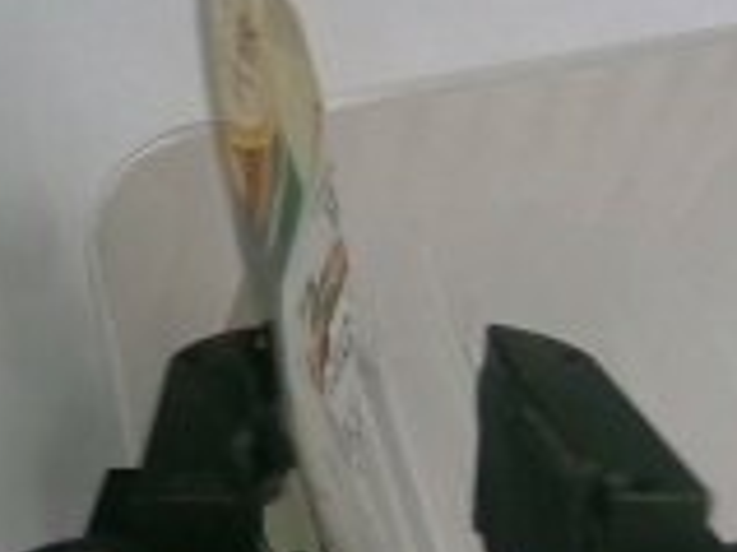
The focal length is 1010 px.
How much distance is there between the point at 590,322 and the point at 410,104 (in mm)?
85

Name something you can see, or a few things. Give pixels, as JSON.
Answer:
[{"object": "upright flat packet", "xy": [294, 266]}]

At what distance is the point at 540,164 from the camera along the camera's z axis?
225 mm

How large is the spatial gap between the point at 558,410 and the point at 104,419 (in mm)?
187

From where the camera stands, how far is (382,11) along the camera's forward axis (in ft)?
1.106

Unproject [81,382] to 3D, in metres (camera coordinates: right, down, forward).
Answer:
(-0.076, 0.028, 0.258)

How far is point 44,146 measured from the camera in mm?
295

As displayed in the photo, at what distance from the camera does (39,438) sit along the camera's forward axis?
24.8 centimetres

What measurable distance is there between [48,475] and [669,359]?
0.155 m

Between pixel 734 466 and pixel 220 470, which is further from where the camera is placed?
pixel 734 466

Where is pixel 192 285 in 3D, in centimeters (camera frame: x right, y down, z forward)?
(-3.8, 0.2, 21.1)

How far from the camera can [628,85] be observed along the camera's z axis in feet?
0.708

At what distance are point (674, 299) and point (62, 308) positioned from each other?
0.158m

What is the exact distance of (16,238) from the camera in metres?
0.278

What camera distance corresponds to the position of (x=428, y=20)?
337 mm

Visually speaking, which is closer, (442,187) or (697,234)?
(442,187)

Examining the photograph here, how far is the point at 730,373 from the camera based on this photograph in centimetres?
24.8

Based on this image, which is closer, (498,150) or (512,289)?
(498,150)
